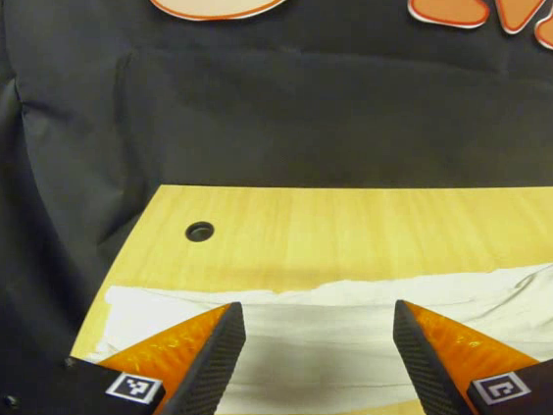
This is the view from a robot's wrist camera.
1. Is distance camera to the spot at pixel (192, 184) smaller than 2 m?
Yes.
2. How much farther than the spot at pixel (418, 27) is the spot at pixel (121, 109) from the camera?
0.211 m.
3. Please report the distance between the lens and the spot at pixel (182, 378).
0.088 m.
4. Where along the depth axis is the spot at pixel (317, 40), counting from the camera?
0.395 m.
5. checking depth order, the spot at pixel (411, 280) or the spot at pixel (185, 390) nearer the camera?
The spot at pixel (185, 390).
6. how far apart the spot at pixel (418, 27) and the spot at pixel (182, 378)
0.482 m.
